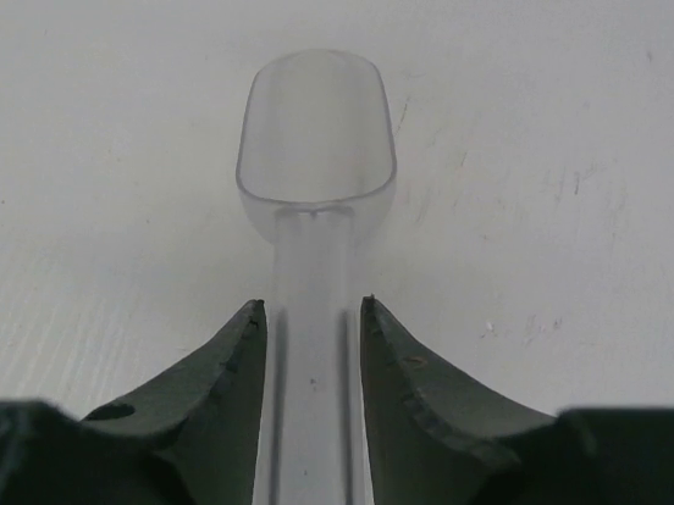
What's the depth to the spot at pixel (492, 109)? Report lengths in mm. Number only.
Answer:
255
What's the depth to the spot at pixel (394, 478)? Report lengths in mm. Number only.
Answer:
82
What's the depth to the spot at pixel (160, 212)? Report lengths in mm. Number only.
Answer:
234
What's the depth to the spot at pixel (305, 21)? Report lengths in mm. Number only.
Answer:
260
